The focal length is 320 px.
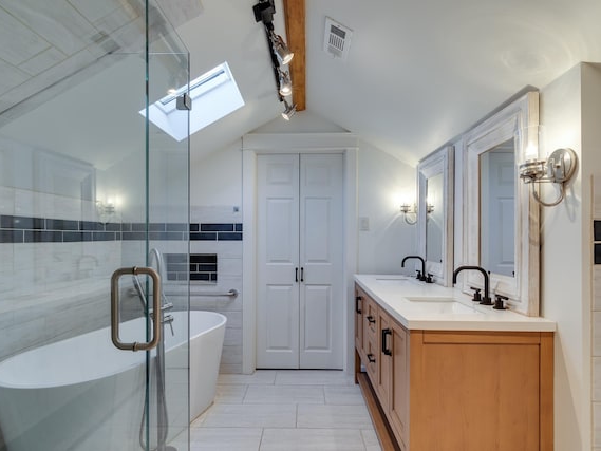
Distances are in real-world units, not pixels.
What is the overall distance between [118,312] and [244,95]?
69.1 inches

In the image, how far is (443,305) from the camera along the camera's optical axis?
1899mm

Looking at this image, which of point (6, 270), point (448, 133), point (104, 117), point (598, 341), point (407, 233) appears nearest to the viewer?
point (598, 341)

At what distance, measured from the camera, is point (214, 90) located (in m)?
2.55

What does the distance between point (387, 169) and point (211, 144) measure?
5.29 ft

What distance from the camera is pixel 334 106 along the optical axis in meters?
2.66

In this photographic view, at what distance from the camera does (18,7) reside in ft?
3.66

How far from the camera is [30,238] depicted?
4.84 feet

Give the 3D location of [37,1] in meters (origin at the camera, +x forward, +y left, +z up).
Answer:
(1.16, 0.93, 0.79)

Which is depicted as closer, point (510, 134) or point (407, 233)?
point (510, 134)

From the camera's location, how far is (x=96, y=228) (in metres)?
1.70

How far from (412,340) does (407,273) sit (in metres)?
1.65

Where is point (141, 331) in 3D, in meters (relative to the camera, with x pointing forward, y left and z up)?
(1.30, 0.64, -0.42)

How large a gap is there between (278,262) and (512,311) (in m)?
2.05

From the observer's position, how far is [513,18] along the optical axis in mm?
1151

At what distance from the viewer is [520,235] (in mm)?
1428

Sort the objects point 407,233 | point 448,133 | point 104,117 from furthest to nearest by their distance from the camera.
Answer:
point 407,233 → point 448,133 → point 104,117

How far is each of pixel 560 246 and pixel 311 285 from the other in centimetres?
215

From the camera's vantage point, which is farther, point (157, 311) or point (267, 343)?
point (267, 343)

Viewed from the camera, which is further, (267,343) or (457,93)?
(267,343)

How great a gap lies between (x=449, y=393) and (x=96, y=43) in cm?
211

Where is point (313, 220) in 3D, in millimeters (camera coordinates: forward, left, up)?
(3115, -126, 51)

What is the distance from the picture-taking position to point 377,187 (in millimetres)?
2965
